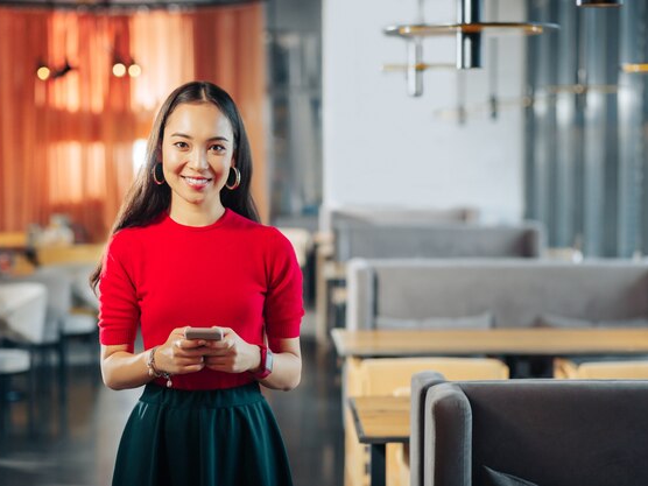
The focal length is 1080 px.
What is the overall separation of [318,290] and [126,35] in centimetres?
463

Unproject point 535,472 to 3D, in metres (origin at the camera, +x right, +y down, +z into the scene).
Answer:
(0.55, 0.60, 2.83)

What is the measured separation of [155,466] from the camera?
2.24 meters

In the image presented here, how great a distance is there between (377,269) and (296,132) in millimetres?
6974

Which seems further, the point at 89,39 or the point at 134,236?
the point at 89,39

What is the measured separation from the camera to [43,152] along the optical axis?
12.8 meters

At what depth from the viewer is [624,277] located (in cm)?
654

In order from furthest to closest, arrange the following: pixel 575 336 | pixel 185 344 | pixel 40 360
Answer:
1. pixel 40 360
2. pixel 575 336
3. pixel 185 344

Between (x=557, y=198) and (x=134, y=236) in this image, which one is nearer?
(x=134, y=236)

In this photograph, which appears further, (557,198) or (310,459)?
(557,198)

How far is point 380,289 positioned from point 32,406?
247 centimetres

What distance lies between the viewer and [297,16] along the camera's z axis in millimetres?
13044

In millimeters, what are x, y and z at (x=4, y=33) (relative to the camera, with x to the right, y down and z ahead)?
(-3705, -2430, 12477)

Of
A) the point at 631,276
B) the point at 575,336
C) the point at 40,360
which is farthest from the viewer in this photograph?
the point at 40,360

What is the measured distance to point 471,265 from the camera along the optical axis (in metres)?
6.62

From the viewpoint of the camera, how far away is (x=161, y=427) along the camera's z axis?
7.39 ft

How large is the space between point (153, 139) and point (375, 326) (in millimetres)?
4204

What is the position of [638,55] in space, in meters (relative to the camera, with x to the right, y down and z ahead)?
(2.36, -1.41, 8.16)

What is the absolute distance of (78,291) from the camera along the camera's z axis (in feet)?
27.7

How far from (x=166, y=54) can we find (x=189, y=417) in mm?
11306

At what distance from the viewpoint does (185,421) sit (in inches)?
88.4

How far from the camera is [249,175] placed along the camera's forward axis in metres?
2.40

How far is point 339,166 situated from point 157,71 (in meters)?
2.51
